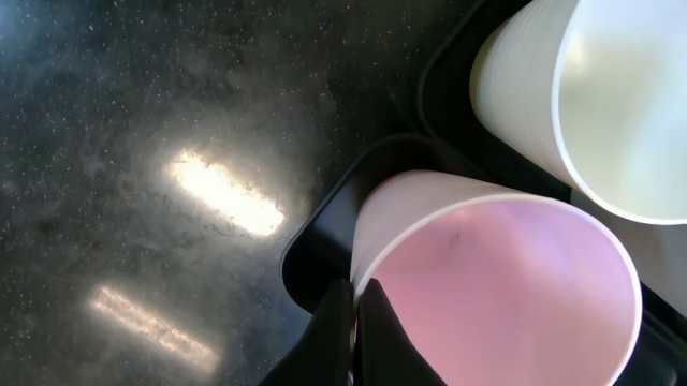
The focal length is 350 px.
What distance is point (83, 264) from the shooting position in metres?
0.186

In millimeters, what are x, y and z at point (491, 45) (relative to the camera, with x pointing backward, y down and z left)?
(-152, -65, -68)

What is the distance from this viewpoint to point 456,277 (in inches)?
5.82

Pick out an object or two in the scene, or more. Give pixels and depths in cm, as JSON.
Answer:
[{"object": "white cup", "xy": [580, 98], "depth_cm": 16.5}, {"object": "pink cup", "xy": [483, 290], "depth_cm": 13.5}, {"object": "black tray", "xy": [323, 219], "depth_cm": 18.7}]

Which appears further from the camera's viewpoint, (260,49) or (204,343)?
(204,343)

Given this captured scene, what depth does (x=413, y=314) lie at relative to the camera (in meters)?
0.137

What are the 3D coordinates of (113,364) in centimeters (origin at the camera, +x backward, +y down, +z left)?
(-19.7, 9.8, 12.7)

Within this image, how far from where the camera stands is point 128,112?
17.0 centimetres

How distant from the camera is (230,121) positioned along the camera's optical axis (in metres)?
0.174

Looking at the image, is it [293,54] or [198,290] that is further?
[198,290]

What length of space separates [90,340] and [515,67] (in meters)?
0.250

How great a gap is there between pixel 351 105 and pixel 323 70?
0.072 feet

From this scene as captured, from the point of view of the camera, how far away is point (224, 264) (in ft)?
0.626

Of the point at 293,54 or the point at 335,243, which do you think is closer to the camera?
the point at 293,54

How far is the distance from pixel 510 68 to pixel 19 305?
0.874ft

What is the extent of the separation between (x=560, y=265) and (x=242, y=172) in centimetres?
14.3

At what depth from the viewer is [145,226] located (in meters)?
0.183

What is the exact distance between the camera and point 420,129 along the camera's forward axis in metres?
0.180
